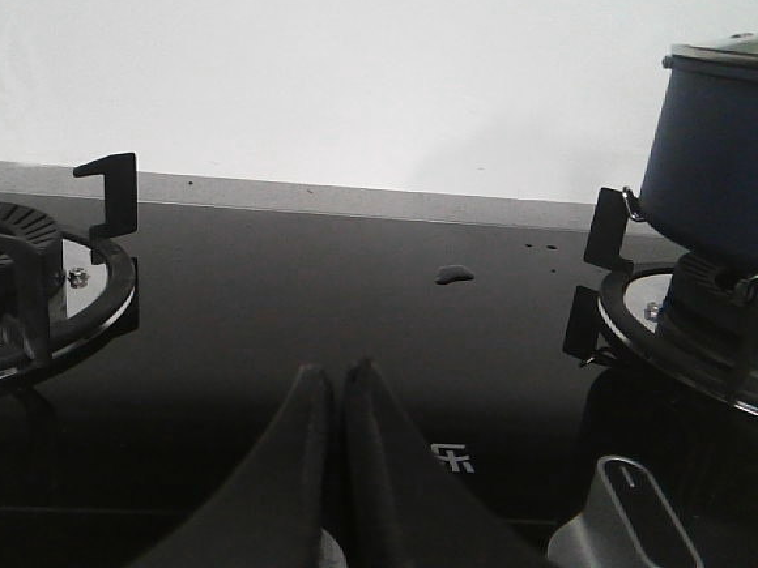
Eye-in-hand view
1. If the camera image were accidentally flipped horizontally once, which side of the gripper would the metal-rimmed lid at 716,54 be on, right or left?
left
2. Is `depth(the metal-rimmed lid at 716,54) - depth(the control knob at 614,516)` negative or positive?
positive
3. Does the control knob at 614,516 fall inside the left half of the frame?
no
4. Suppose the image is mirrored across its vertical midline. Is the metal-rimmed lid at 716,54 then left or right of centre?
left
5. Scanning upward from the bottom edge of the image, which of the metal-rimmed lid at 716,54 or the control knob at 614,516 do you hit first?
the control knob
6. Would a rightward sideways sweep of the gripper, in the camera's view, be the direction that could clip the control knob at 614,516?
yes
